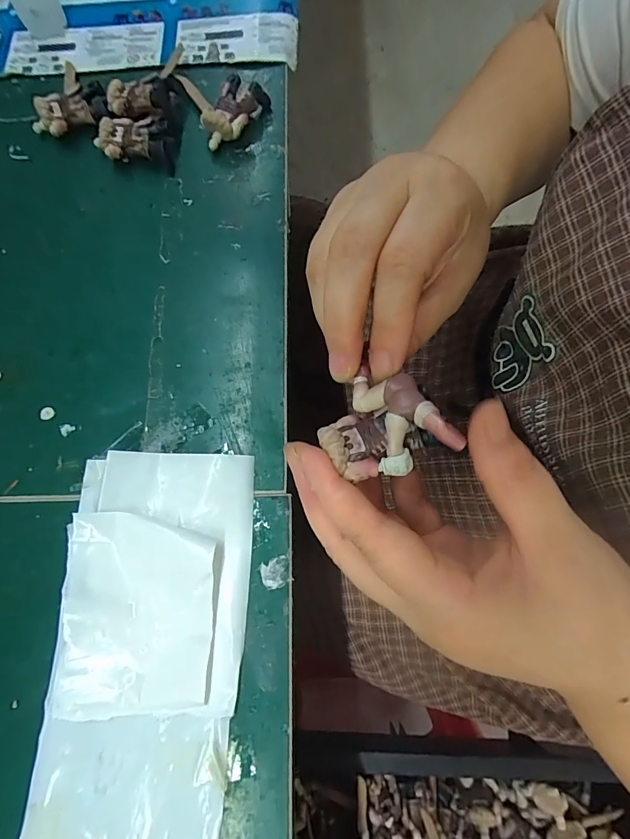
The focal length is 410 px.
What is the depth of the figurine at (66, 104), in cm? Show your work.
Edge pixels: (67, 61), (67, 133)
True size ≈ 5.6 cm
Apparent size = 133 − 61 = 72 px
Distance from the camera = focal length × true size / apparent size = 410 × 5.6 / 72 = 31.9 cm
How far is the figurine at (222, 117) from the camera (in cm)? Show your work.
Edge pixels: (177, 73), (215, 152)
True size ≈ 6.9 cm
Apparent size = √((215 − 177)² + (152 − 73)²) = 88 px
Distance from the camera = focal length × true size / apparent size = 410 × 6.9 / 88 = 32.1 cm
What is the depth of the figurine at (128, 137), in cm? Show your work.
Edge pixels: (93, 139), (173, 139)
True size ≈ 6.1 cm
Apparent size = 173 − 93 = 80 px
Distance from the camera = focal length × true size / apparent size = 410 × 6.1 / 80 = 31.3 cm
